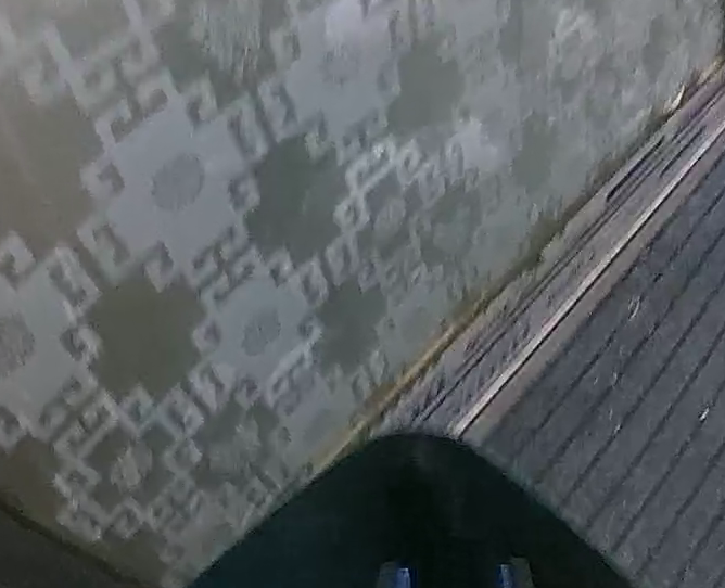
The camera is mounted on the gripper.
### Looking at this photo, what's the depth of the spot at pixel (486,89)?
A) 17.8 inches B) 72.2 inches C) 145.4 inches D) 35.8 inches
A

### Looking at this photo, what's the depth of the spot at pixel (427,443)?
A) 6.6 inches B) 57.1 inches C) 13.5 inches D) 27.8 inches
C

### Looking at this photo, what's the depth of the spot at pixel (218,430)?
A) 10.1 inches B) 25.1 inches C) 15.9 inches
C

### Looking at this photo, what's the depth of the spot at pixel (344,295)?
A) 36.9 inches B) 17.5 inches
B

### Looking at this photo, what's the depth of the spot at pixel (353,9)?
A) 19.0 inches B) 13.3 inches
B

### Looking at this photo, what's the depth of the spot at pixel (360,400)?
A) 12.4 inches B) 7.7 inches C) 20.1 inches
C

